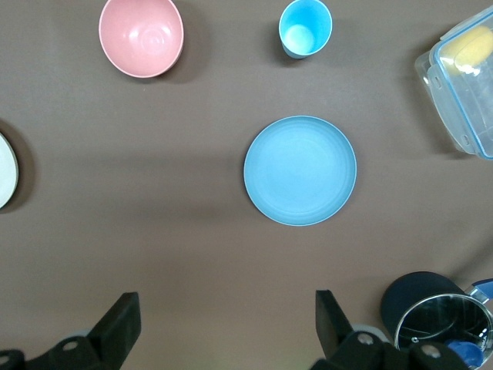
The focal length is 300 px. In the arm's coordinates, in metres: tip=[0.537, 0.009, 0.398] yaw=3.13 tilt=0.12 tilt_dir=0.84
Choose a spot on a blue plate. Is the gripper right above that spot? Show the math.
Blue plate: pixel (300, 162)
Spot straight below the gripper: (256, 174)
Gap right in the image ~ 0.082 m
Gap up in the image ~ 0.022 m
Image right, in the arm's axes = (cos(yaw), sin(yaw)) = (cos(3.13), sin(3.13)) = (-1.000, 0.012)
Image up, in the arm's axes = (-sin(yaw), cos(yaw)) = (-0.012, -1.000)
Move = gap right * image right + gap up * image up = 0.082 * (-1.000, 0.012) + 0.022 * (-0.012, -1.000) = (-0.082, -0.021) m
Target = tip + move = (0.537, 0.009) + (-0.082, -0.021) = (0.455, -0.012) m
Length of the move = sqrt((-0.082)**2 + (-0.021)**2) = 0.085 m
Lined up (within 0.02 m)? 0.085 >= 0.02, so no
